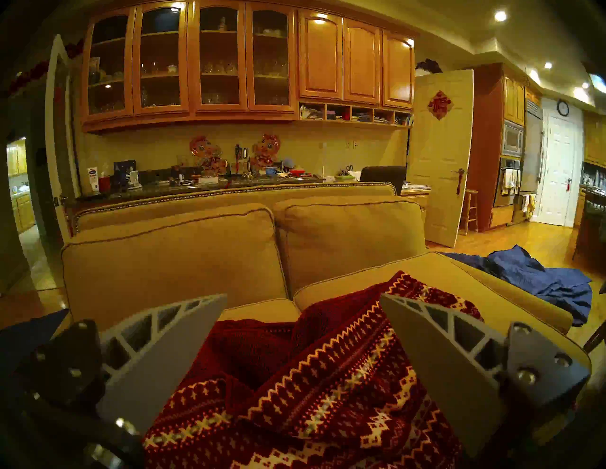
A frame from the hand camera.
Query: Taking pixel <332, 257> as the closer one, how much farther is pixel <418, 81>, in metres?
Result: 1.69
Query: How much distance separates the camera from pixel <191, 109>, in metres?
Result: 1.61
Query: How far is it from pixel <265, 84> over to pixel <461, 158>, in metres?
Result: 2.13
